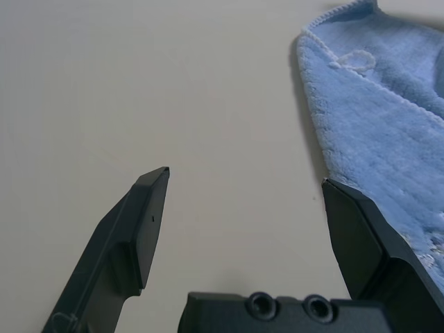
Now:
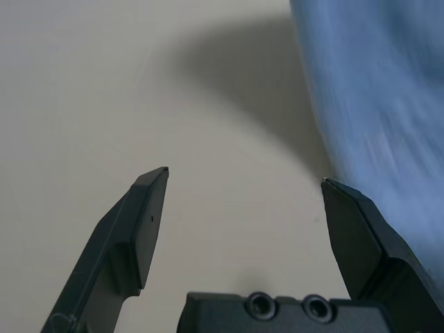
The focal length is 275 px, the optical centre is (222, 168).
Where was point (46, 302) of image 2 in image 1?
[48, 264]
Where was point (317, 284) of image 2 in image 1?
[306, 260]
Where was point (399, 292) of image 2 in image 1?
on the gripper
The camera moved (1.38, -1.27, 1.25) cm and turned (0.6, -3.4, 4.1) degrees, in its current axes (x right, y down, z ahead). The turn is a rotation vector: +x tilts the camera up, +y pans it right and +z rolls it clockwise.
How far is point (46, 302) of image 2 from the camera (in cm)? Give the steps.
Match in image 1: (48, 264)
Lens distortion: small
Without the rotation = (48, 264) rotated by (-0.6, 3.4, -4.1) degrees = (76, 275)
Disparity in x = 76 - 46 = 30 px
Pixels from centre = 76 - 222 = -146 px
Depth = (focal length · move right - pixels from centre · move ahead) / disparity = (275 · 1.38 - (-146) · 1.25) / 30 = (379.5 - (-182.5)) / 30 = 562 / 30 = 18.7 cm
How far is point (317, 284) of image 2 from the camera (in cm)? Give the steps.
Match in image 1: (306, 260)
Lens distortion: small
Without the rotation = (306, 260) rotated by (-0.6, 3.4, -4.1) degrees = (331, 258)
Disparity in y = 258 - 284 = -26 px
Pixels from centre = 258 - 168 = 90 px
Depth = (focal length · move down - pixels from centre · move ahead) / disparity = (275 · (-1.27) - 90 · 1.25) / (-26) = (-349.25 - 112.5) / (-26) = -461.75 / (-26) = 17.8 cm
